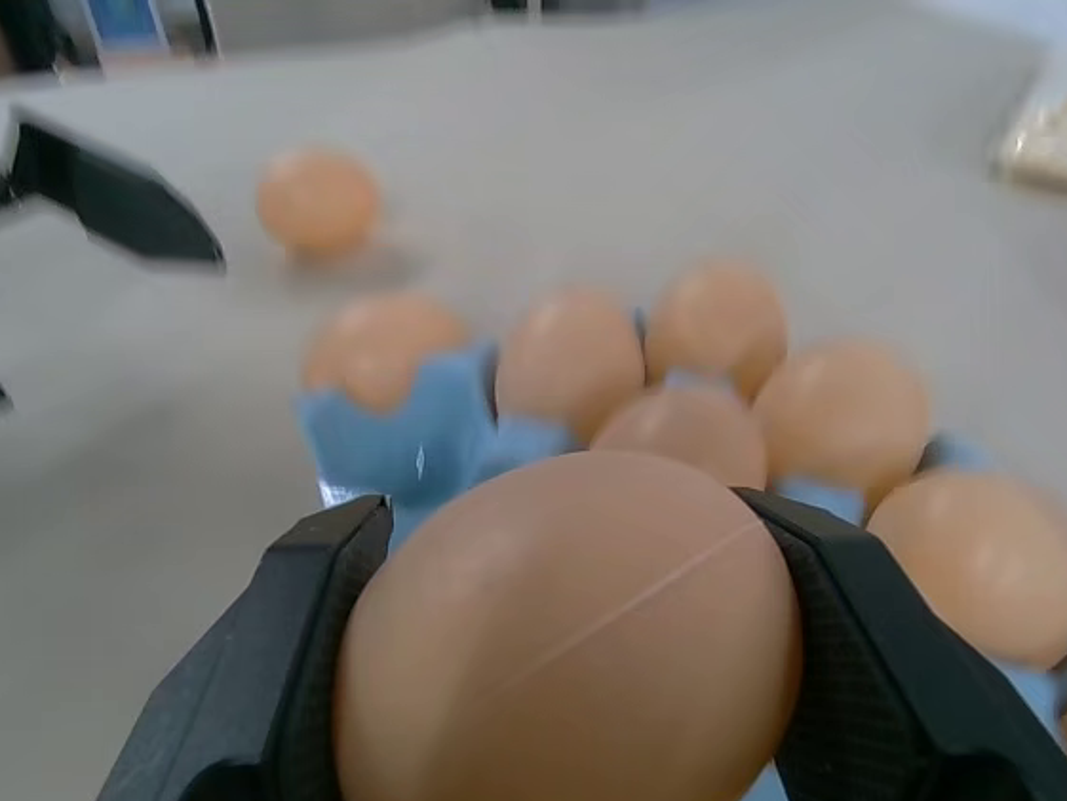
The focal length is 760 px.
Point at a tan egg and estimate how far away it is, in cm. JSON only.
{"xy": [569, 661], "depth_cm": 6.5}
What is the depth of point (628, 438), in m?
0.17
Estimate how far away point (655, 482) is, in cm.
7.7
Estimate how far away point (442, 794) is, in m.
0.06
